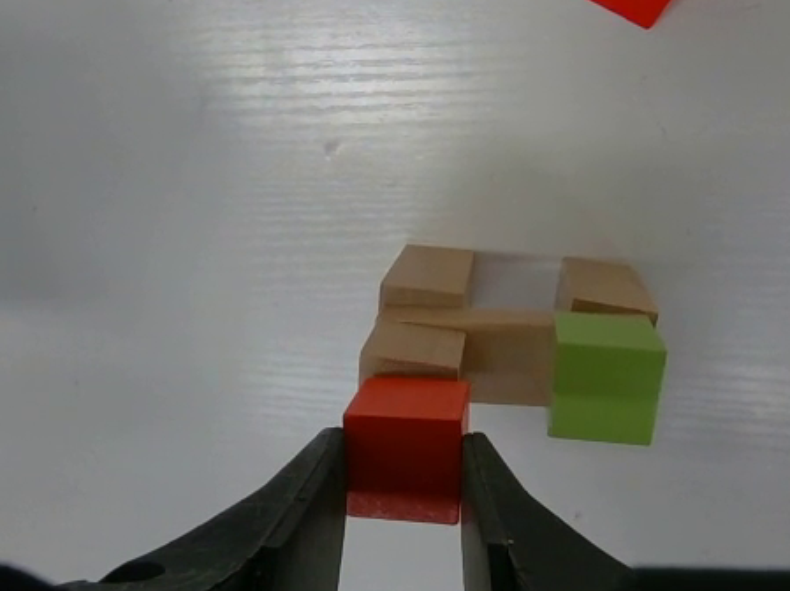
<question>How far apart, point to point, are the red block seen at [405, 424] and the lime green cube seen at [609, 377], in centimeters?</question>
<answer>5.1 cm.</answer>
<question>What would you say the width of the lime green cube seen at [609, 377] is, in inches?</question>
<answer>1.0 in.</answer>
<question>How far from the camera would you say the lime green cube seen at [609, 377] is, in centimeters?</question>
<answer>16.1 cm.</answer>
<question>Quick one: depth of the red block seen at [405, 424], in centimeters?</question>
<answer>14.2 cm.</answer>
